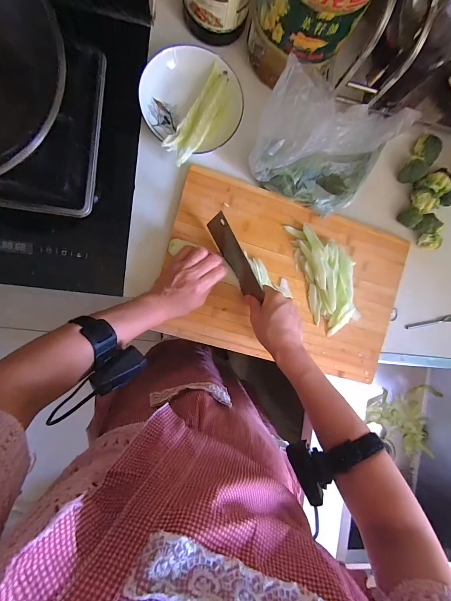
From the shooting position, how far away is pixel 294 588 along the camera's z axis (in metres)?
0.167

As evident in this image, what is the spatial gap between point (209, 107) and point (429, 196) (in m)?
0.445

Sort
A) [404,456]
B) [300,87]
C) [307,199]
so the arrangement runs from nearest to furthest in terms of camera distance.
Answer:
1. [300,87]
2. [307,199]
3. [404,456]

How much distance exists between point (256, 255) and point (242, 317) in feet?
0.391

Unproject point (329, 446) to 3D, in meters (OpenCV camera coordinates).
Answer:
(0.130, 0.182, 0.351)

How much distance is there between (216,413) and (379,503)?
0.697 feet

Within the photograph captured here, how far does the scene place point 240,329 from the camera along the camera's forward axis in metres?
0.538

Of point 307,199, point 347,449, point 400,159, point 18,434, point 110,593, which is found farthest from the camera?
point 400,159

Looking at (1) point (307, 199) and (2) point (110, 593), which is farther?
(1) point (307, 199)

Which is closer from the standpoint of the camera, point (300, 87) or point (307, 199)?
point (300, 87)

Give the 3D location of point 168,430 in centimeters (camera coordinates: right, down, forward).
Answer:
(-5.5, 12.4, 27.0)

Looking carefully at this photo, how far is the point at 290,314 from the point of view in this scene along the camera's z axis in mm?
438

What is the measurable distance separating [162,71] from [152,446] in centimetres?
56.4

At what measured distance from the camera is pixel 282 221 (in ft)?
1.785

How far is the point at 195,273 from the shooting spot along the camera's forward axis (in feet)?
1.471

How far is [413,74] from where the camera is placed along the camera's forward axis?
49.0 cm

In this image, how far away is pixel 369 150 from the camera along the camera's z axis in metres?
0.536

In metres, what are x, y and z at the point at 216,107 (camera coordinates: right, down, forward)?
(-0.016, -0.339, 0.512)

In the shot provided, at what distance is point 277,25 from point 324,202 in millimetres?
264

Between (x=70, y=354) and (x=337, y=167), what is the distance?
0.524 m

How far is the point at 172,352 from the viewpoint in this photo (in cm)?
65.6

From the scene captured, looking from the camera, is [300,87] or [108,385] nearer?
[108,385]

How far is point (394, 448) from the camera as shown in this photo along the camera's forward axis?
0.842m
